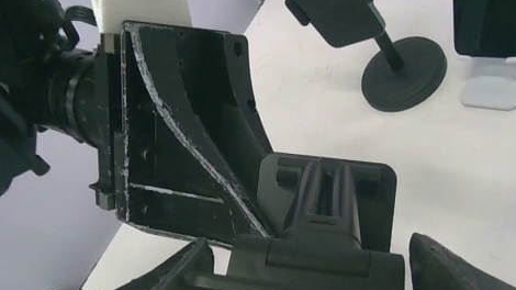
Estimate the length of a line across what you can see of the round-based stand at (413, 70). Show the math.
Physical span ≈ 11.1 cm
Endpoints: (362, 89), (446, 59)
Span in the image = √((446 - 362)² + (89 - 59)²) = 89 px
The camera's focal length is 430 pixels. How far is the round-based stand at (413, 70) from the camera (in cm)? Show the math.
Distance from the camera = focal length · physical span / span in the image = 430 · 11.1 / 89 = 53.6 cm
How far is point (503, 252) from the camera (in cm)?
38.8
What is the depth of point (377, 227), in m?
0.184
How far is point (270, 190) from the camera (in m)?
0.206
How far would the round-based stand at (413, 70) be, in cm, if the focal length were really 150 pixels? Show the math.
Distance from the camera = focal length · physical span / span in the image = 150 · 11.1 / 89 = 18.7 cm
